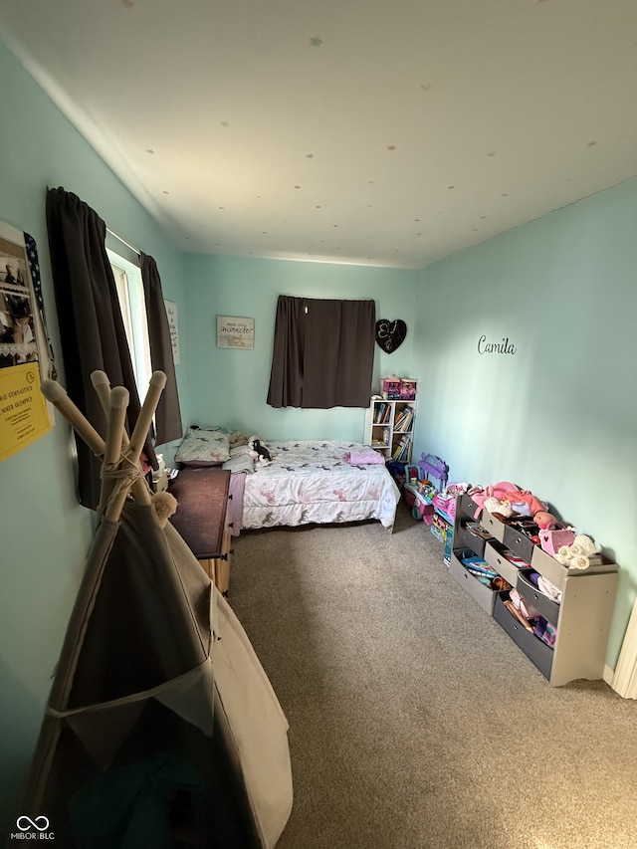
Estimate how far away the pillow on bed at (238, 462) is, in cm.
294.7
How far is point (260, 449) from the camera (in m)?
3.22
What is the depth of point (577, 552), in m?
1.67
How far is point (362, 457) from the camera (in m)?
3.32
